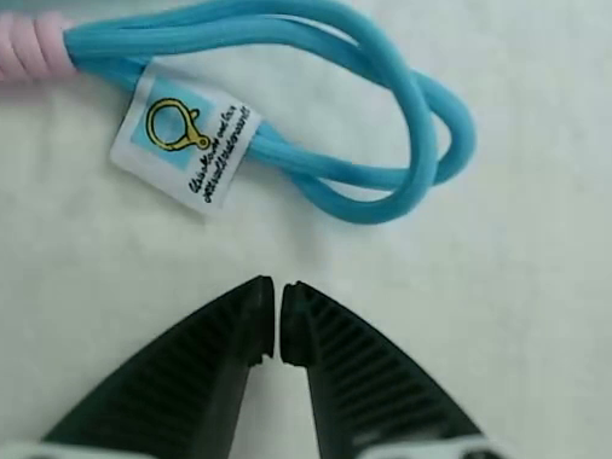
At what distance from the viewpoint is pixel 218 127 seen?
0.141 metres

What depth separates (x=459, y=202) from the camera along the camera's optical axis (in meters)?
0.159

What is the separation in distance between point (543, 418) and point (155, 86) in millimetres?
140

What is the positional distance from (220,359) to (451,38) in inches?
4.56

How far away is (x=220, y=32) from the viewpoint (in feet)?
0.415

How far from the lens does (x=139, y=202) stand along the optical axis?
0.490 ft

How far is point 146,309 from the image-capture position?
0.148 metres

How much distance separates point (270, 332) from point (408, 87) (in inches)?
2.61

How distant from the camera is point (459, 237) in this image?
0.521 feet

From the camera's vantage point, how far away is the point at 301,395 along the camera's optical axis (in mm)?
151

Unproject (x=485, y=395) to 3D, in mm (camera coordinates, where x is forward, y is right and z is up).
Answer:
(157, 50, -47)

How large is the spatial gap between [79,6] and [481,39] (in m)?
0.116

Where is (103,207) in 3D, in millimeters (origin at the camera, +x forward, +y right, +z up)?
(148, -56, 6)

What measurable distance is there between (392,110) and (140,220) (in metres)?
0.078

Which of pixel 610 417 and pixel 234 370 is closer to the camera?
pixel 234 370

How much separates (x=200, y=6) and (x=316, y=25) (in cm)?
2.9

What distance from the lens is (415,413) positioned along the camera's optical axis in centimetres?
9.4

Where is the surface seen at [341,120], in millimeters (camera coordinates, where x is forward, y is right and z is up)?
(157, 10, 32)

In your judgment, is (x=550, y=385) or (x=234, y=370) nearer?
(x=234, y=370)

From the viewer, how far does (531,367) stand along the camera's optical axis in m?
0.159

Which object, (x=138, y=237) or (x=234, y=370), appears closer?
(x=234, y=370)
